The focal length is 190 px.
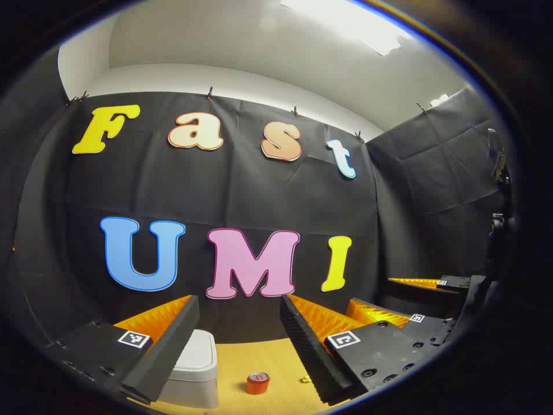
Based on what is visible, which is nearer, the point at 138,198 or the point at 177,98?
the point at 138,198

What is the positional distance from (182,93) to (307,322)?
1090mm

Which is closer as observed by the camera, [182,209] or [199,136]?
[182,209]

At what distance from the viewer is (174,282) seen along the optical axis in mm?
534

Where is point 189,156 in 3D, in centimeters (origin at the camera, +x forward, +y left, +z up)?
(63.3, 33.2, 23.1)

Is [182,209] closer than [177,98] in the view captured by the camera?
Yes

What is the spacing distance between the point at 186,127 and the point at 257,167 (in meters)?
0.373

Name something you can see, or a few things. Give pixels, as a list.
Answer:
- garbage bin (194, 368)
- desktop (269, 358)
- pop can (257, 383)

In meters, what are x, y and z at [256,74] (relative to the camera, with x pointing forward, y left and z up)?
(1.658, 0.136, 1.827)

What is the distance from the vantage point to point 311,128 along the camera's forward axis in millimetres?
989

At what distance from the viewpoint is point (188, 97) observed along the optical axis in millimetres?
705

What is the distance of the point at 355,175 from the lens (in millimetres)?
1008

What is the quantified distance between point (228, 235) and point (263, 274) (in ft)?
0.732

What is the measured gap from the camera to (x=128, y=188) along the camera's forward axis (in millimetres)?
506

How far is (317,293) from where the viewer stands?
0.758 metres

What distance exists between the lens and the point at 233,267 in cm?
62.9

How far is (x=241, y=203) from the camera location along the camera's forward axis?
68.0cm

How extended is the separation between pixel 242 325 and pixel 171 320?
2.374ft
